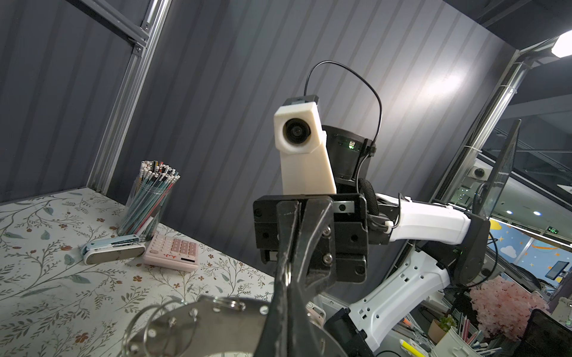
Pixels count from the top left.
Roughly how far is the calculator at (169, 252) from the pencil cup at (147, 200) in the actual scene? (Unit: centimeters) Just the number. 13.3
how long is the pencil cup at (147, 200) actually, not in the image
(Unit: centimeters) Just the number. 13.6
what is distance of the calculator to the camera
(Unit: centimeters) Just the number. 50.4
